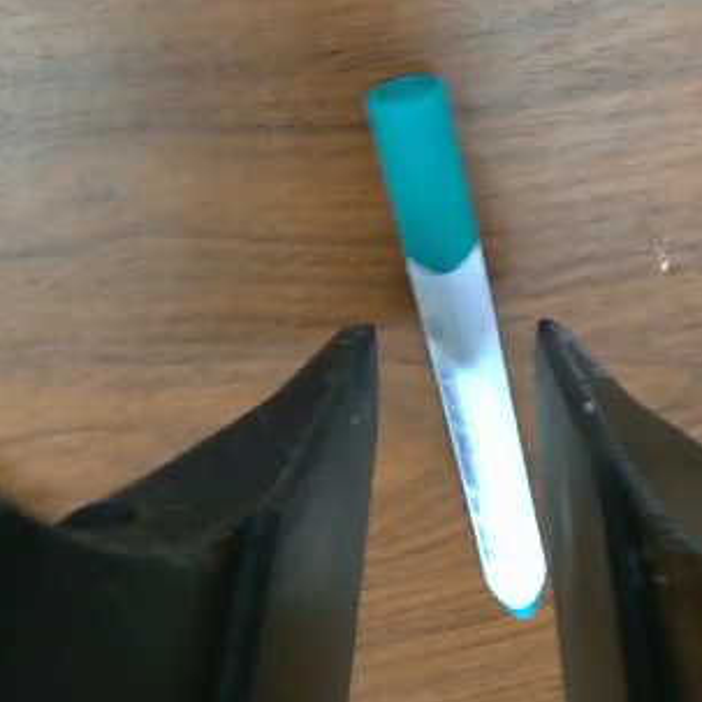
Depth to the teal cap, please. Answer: 0.14 m
